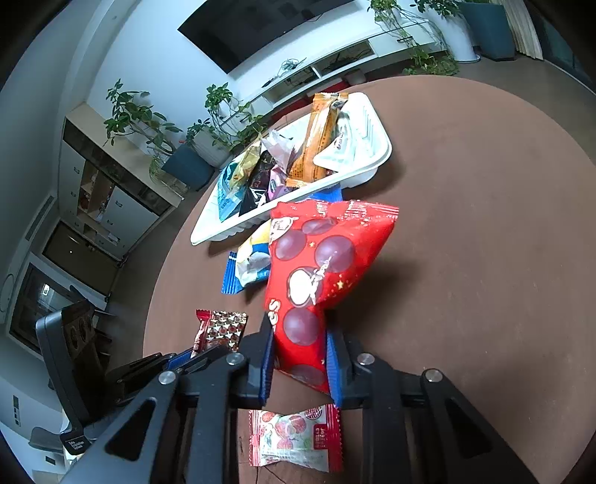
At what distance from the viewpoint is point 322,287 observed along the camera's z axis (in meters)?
0.086

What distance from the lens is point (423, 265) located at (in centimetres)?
13.3

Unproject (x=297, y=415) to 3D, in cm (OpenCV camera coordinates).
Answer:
(0.0, 9.5, 11.5)

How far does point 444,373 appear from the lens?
0.306ft

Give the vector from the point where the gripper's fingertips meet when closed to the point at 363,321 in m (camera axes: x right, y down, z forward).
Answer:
(0.042, 0.004, 0.011)

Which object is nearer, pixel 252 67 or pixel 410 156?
pixel 410 156

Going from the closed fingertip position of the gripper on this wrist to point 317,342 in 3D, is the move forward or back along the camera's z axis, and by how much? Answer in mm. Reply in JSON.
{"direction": "back", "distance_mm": 43}

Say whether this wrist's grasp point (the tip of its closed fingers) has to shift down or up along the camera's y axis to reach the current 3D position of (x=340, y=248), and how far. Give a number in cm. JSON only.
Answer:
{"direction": "up", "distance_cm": 4.1}

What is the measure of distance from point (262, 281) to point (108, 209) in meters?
4.706

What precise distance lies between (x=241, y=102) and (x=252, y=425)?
2.475 m

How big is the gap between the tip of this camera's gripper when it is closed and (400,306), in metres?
0.064

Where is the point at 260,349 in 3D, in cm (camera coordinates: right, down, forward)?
(-1.4, 3.4, 8.2)

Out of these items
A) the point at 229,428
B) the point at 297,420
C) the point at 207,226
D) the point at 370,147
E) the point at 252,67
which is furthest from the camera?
the point at 252,67

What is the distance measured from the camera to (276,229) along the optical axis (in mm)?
111

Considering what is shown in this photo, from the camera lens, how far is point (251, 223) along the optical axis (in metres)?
0.265

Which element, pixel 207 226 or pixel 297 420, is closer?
pixel 297 420

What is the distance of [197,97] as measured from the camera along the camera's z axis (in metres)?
1.873

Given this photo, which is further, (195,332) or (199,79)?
(199,79)

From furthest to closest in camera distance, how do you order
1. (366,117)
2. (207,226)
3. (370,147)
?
1. (207,226)
2. (366,117)
3. (370,147)

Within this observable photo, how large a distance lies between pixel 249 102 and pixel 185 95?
916mm

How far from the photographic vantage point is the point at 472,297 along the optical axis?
103mm

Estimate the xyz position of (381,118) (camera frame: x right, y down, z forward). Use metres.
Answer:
(0.114, -0.189, 0.247)

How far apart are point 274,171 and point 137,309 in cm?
290.1

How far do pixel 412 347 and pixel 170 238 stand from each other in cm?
289.2

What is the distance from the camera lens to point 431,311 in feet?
0.380

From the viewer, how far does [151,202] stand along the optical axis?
120.93 inches

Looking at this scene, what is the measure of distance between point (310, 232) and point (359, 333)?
0.261ft
